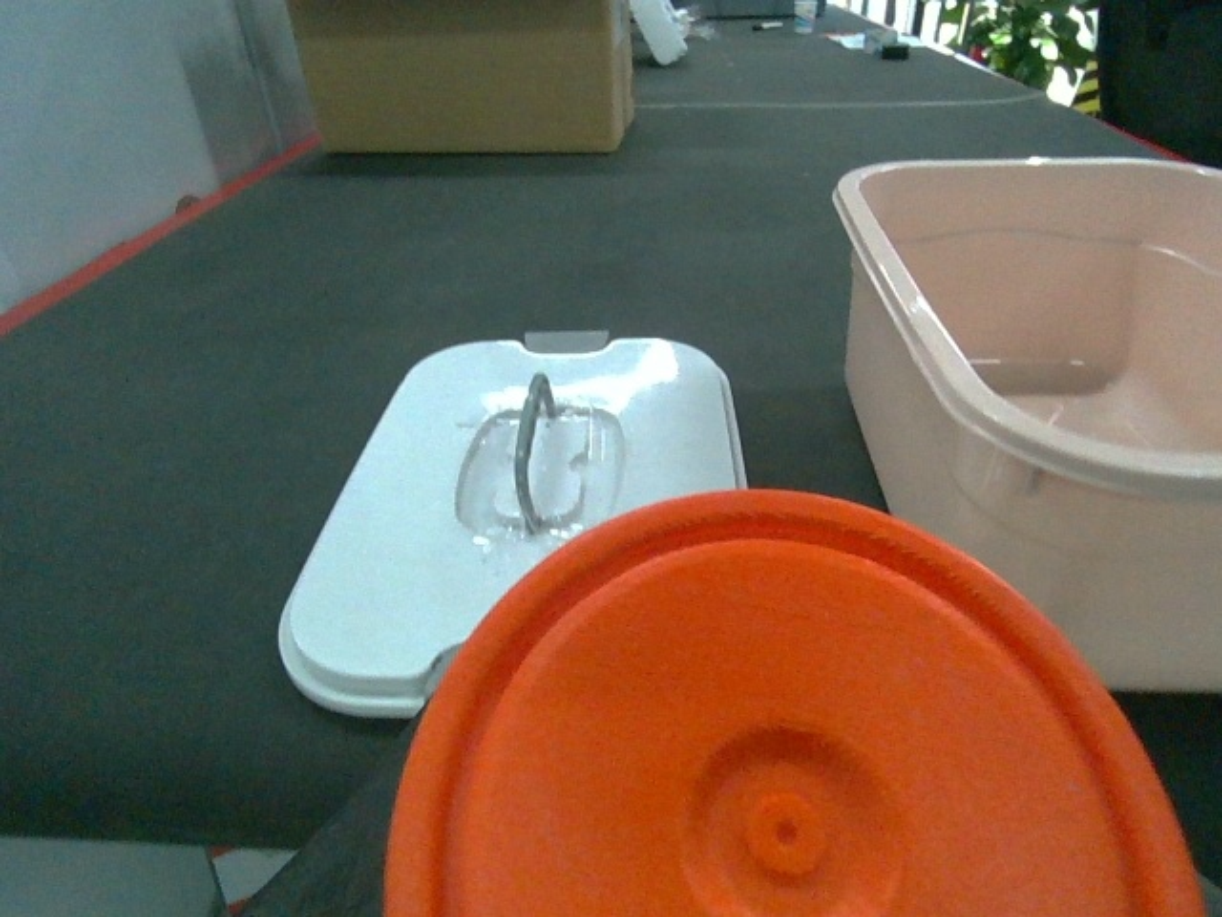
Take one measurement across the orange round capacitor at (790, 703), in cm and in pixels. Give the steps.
Actual size ≈ 6.5 cm
Endpoints: (428, 703), (1116, 703)
Apparent size = 1116 - 428 = 688 px
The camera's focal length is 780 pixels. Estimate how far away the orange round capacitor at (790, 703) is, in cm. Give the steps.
Depth = focal length * actual size / apparent size = 780 * 6.5 / 688 = 7.4 cm
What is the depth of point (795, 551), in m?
0.08
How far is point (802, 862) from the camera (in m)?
0.07
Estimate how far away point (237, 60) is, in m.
1.11
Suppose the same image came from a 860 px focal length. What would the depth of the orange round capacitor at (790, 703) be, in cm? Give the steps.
Depth = focal length * actual size / apparent size = 860 * 6.5 / 688 = 8.1 cm
